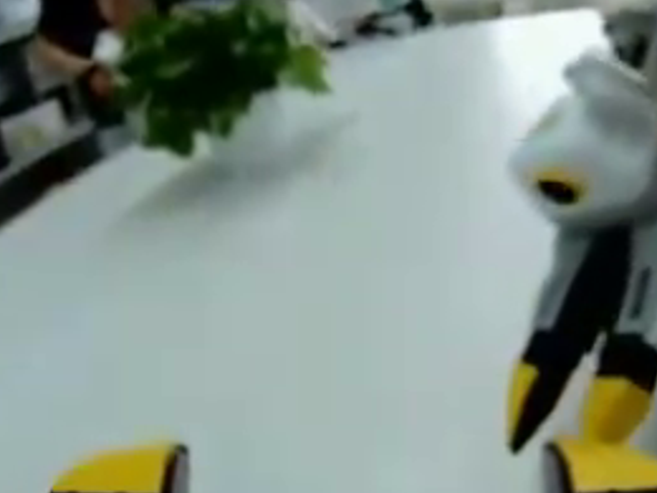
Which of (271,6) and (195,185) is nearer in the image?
(271,6)

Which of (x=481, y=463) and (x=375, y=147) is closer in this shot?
(x=481, y=463)

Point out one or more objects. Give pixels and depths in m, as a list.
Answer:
- leafy green plant (213, 69): 0.749 m

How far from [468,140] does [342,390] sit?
0.502 metres

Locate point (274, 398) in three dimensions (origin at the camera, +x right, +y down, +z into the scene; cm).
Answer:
(-4.2, 11.8, 40.5)

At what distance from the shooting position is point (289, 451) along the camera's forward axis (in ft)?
1.157

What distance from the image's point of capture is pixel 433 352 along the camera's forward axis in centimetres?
40.5

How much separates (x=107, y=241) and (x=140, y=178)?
30.1 cm

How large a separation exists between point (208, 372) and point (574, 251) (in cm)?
31.5

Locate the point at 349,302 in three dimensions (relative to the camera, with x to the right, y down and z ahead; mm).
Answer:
(20, 51, 492)

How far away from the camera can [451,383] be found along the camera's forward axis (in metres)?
0.370

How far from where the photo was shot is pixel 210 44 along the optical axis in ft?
2.439

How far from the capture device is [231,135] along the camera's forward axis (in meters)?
0.823

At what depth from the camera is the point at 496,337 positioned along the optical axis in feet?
1.307

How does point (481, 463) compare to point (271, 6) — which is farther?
point (271, 6)

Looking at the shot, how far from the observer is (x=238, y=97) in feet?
2.554

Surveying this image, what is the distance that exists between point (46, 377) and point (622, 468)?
0.546 m

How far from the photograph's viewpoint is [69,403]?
452mm
